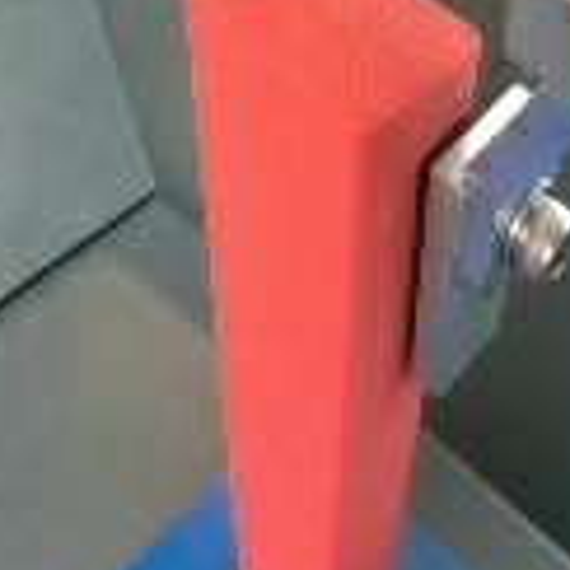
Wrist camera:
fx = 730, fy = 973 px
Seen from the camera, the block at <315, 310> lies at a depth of 12.5 centimetres.
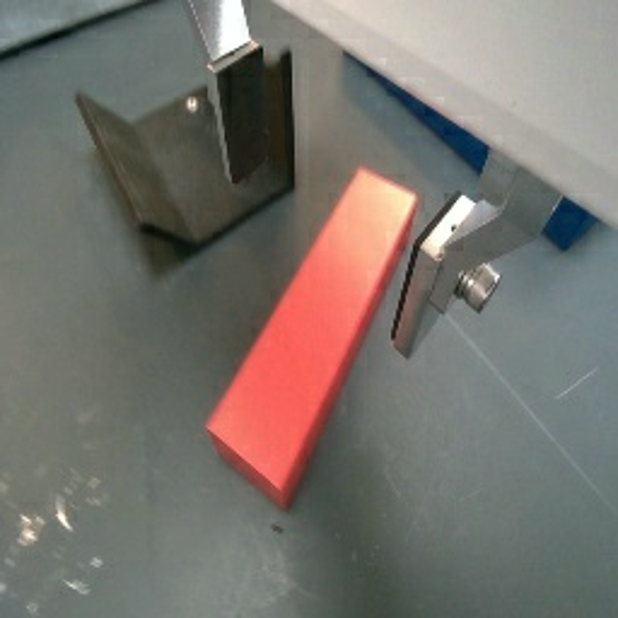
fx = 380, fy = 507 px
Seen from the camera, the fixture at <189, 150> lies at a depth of 27.7 centimetres.
